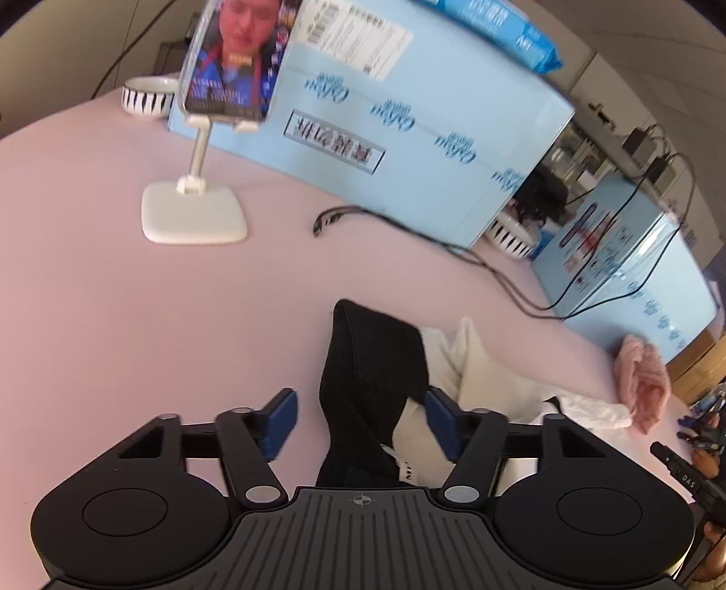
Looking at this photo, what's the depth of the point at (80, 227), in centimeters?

20.2 centimeters

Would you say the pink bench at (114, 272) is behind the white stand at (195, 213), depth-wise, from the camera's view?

no

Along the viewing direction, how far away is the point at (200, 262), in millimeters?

247 millimeters

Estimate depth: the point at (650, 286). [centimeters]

44.5 centimeters

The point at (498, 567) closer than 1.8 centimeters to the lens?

no

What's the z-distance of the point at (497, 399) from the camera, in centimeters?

29.4 centimeters

